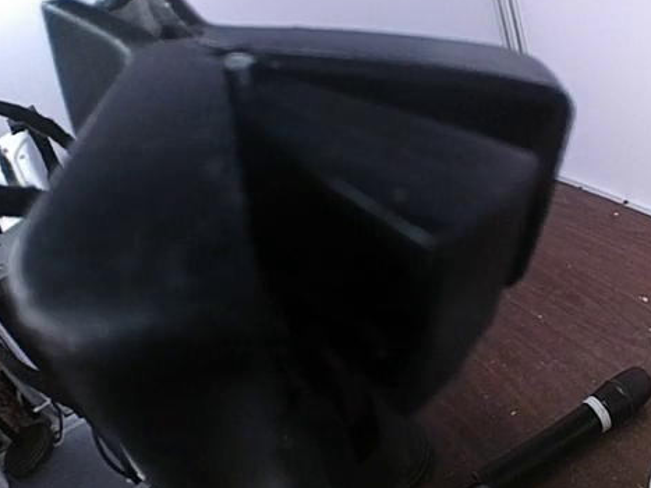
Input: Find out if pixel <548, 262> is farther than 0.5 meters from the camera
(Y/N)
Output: Y.
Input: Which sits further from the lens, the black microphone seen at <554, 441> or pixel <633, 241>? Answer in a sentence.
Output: Pixel <633, 241> is more distant.
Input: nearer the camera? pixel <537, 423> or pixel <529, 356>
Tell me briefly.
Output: Should be pixel <537, 423>.
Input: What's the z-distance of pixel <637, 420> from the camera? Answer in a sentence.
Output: It's about 0.374 meters away.
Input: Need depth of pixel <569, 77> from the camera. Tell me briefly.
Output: Estimated at 0.708 meters.
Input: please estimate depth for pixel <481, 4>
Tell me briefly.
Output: Estimated at 0.743 meters.
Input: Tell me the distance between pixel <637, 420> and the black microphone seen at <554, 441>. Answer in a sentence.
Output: I'd say 0.100 meters.
